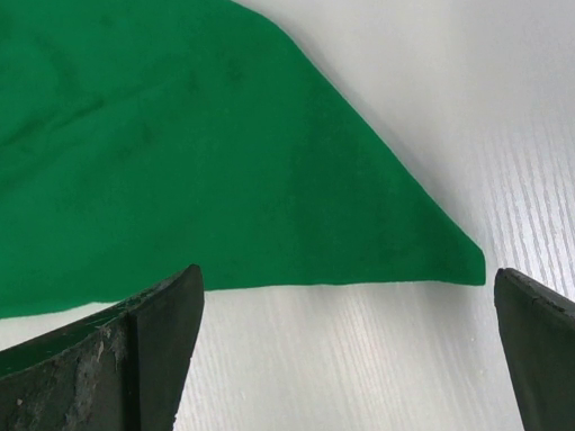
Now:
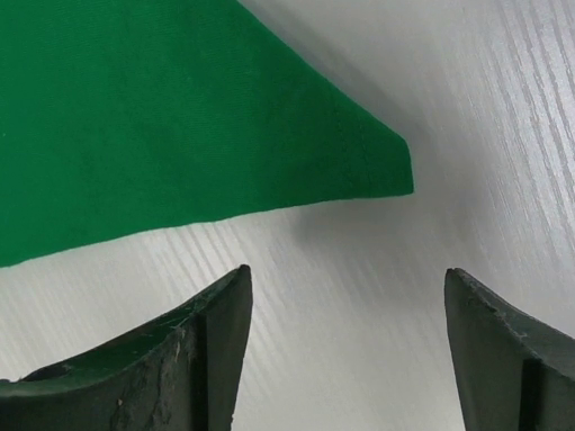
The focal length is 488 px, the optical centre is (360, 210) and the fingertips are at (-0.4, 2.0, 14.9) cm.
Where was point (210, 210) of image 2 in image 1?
[337, 277]
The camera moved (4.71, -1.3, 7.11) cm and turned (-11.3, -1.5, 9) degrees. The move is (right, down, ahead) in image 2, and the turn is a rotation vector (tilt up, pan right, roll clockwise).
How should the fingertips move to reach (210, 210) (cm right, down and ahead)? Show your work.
Match in image 1: (337, 277)
Lens distortion: small
With the camera's turn undone = (337, 277) rotated by (11.3, 1.5, -9) degrees = (353, 182)
Shift in x = 353 - 210 = 143 px
Pixels from centre = 353 - 360 = -7 px
Depth = (focal length × move right - pixels from centre × move ahead) / shift = (488 × 4.71 - (-7) × 7.11) / 143 = (2298.48 - (-49.77)) / 143 = 2348.25 / 143 = 16.4 cm
Right of the camera = (x - centre x) × depth / focal length = (210 - 360) × 16.4 / 488 = -5.0 cm
Down from the camera = (y - centre y) × depth / focal length = (210 - 210) × 16.4 / 488 = 0.0 cm
Offset = (right, down, depth) - fingertips = (-5.0, 0.0, 16.4) - (-0.4, 2.0, 14.9) = (-4.6, -2.0, 1.5) cm
Is that point where the fingertips would close? no
